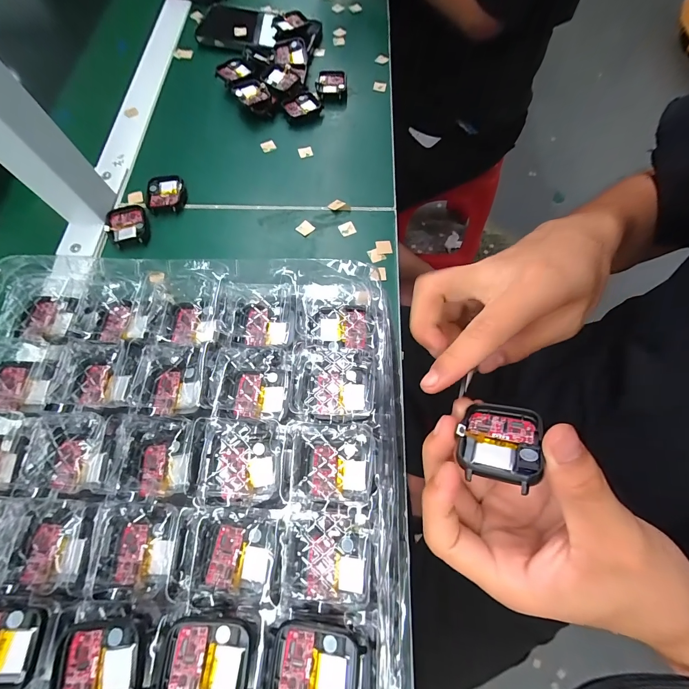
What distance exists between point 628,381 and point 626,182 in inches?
8.03

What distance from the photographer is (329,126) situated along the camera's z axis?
1.326 feet

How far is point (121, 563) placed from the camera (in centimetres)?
18.6

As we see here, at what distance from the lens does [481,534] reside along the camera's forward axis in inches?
6.84

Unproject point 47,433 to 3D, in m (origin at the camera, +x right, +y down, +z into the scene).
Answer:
(-0.189, 0.057, 0.205)

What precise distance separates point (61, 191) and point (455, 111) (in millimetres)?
678

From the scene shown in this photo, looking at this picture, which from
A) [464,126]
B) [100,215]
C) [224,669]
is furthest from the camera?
[464,126]

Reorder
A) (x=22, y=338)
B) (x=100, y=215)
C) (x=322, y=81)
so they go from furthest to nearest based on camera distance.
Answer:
(x=322, y=81) → (x=100, y=215) → (x=22, y=338)

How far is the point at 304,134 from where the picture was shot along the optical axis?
40.5 centimetres

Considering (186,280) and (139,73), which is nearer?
(186,280)

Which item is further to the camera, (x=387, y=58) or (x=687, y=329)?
(x=387, y=58)

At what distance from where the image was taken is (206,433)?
0.203 m

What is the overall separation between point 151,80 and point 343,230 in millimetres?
343

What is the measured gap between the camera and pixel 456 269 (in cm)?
19.6

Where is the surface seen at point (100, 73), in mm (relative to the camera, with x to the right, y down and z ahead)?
(-400, -444, 529)

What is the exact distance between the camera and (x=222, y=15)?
453 millimetres

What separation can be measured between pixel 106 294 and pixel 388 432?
22.7 centimetres

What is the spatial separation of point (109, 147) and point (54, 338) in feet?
0.878

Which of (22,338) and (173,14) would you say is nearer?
(22,338)

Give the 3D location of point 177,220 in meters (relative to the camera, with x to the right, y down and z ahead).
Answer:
(-0.175, -0.130, 0.337)

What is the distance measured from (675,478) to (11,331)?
553mm

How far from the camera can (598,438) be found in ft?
1.062

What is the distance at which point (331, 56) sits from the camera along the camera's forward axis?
436 mm
